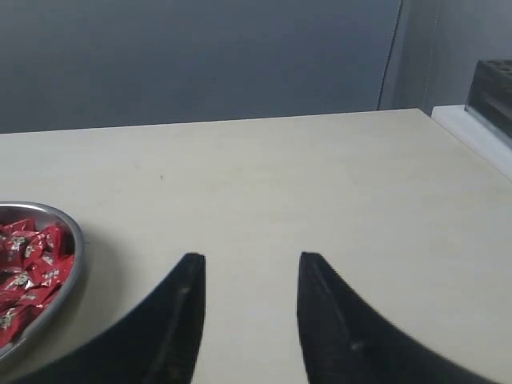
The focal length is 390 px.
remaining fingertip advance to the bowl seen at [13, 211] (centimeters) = 28
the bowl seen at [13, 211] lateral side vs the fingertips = left
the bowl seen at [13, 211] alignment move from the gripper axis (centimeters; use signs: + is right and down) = -25, 11
